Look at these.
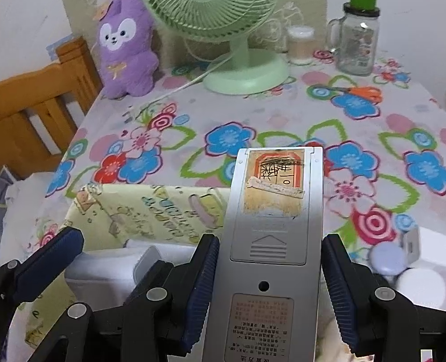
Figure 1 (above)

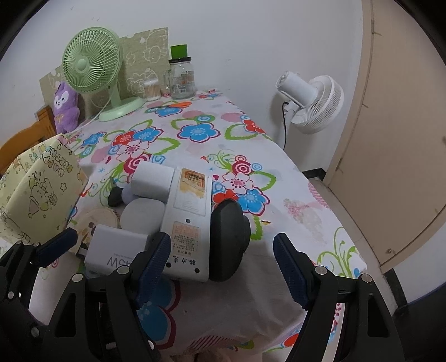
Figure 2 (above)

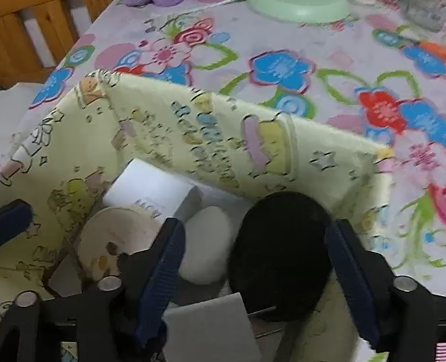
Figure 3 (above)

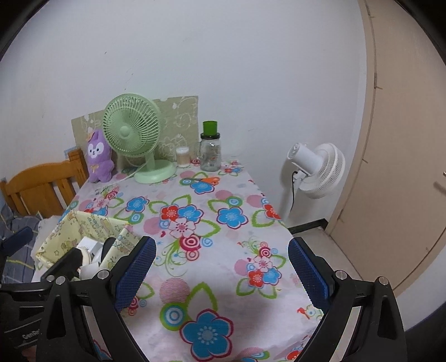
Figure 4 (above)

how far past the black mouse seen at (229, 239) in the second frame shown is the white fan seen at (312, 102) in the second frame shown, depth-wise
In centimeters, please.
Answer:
Approximately 39.7 cm
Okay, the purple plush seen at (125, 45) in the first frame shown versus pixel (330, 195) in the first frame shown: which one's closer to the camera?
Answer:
Pixel (330, 195) in the first frame shown
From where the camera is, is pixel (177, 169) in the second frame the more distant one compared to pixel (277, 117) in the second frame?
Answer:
No
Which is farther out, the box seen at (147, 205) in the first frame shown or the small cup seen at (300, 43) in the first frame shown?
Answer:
The small cup
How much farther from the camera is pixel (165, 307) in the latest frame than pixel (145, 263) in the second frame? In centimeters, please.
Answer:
15.9 cm
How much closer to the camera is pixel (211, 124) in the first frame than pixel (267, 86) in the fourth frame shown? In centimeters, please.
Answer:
20.7 cm
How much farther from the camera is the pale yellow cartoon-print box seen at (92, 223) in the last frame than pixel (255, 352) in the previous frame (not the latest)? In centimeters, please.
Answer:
17.1 cm
